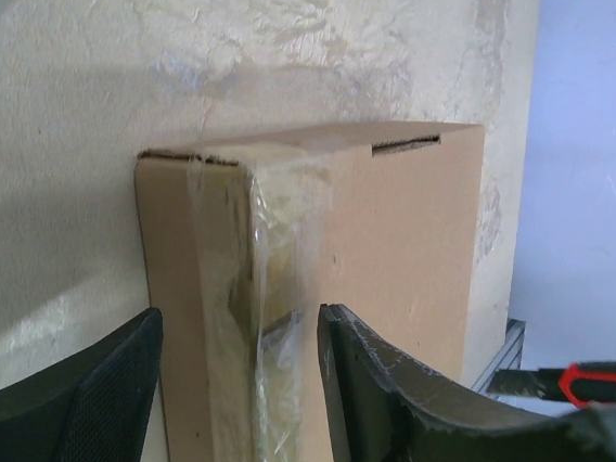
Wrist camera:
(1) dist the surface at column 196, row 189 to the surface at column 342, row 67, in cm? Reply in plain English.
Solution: Measured point to point, the surface at column 196, row 189 and the surface at column 342, row 67 are 14.8 centimeters apart.
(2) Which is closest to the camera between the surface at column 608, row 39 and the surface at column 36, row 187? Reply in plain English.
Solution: When the surface at column 608, row 39 and the surface at column 36, row 187 are compared by distance to the camera, the closer is the surface at column 36, row 187.
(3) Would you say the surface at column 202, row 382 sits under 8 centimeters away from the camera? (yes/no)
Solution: No.
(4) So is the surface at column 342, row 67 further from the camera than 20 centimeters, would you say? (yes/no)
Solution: Yes.
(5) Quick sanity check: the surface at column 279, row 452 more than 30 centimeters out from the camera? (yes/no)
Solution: No.
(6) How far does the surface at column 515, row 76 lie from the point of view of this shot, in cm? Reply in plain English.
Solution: Measured from the camera, the surface at column 515, row 76 is 49.5 centimeters away.
